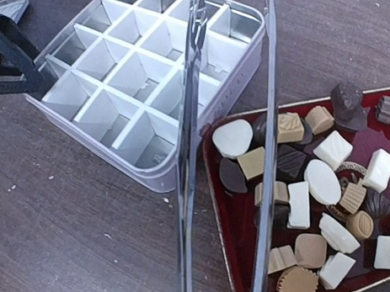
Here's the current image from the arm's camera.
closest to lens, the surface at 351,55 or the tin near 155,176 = tin near 155,176
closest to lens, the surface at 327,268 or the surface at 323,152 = surface at 327,268
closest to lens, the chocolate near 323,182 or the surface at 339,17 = chocolate near 323,182
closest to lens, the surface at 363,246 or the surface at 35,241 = surface at 363,246
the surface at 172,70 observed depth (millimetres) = 229
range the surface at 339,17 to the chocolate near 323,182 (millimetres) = 228
